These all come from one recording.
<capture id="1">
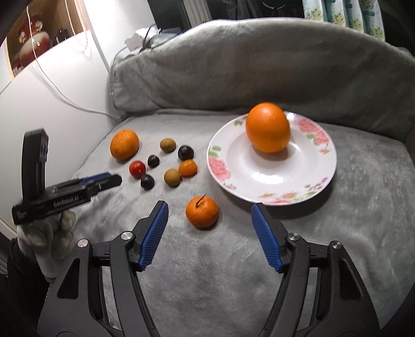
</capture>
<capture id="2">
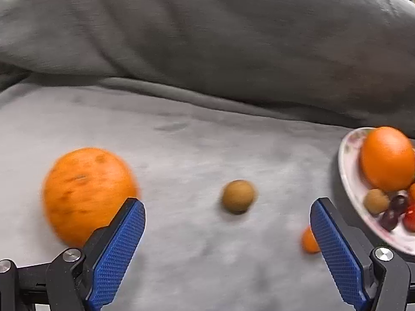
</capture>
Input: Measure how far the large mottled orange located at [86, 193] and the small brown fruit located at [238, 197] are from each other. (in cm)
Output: Approximately 12cm.
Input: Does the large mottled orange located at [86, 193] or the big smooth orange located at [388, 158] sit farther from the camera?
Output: The big smooth orange.
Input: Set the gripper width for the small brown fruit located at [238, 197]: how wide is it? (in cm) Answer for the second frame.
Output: Approximately 3cm.
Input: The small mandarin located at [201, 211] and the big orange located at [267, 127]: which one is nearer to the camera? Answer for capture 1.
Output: The small mandarin.
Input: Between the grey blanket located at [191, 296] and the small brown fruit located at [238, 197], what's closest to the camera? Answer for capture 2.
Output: The grey blanket.
